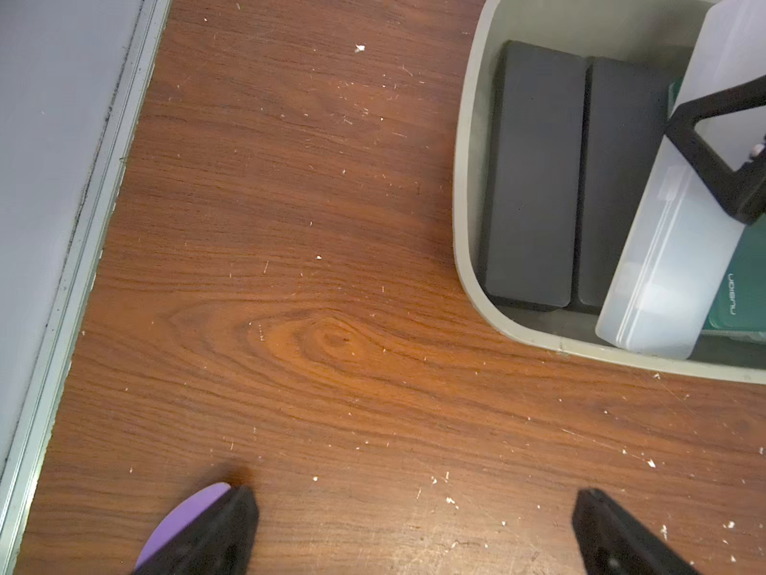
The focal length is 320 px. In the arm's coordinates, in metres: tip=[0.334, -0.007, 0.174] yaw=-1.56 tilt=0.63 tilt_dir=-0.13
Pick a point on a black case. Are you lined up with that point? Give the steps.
Black case: at (616, 174)
Spot straight below the gripper: (392, 404)
Offset right in the picture ≈ 0.175 m
Offset up in the picture ≈ 0.170 m
Picture right, in the arm's axes = (cos(yaw), sin(yaw)) = (cos(-1.56), sin(-1.56)) = (0.011, -1.000)
Picture up, in the arm's axes = (-sin(yaw), cos(yaw)) = (1.000, 0.011)
Move = offset right · picture right + offset up · picture up = 0.175 · (0.011, -1.000) + 0.170 · (1.000, 0.011) = (0.172, -0.173) m
Goal = tip + move = (0.334, -0.007) + (0.172, -0.173) = (0.506, -0.180) m
Length of the move = √(0.172² + (-0.173)²) = 0.244 m
Lined up (within 0.02 m)? 0.244 ≥ 0.02, so no
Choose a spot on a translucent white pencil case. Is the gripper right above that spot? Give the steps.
Translucent white pencil case: at (685, 213)
Spot straight below the gripper: (392, 404)
Offset right in the picture ≈ 0.167 m
Offset up in the picture ≈ 0.113 m
Picture right, in the arm's axes = (cos(yaw), sin(yaw)) = (cos(-1.56), sin(-1.56)) = (0.011, -1.000)
Picture up, in the arm's axes = (-sin(yaw), cos(yaw)) = (1.000, 0.011)
Move = offset right · picture right + offset up · picture up = 0.167 · (0.011, -1.000) + 0.113 · (1.000, 0.011) = (0.115, -0.166) m
Goal = tip + move = (0.334, -0.007) + (0.115, -0.166) = (0.449, -0.173) m
Length of the move = √(0.115² + (-0.166)²) = 0.202 m
Lined up (within 0.02 m)? 0.202 ≥ 0.02, so no
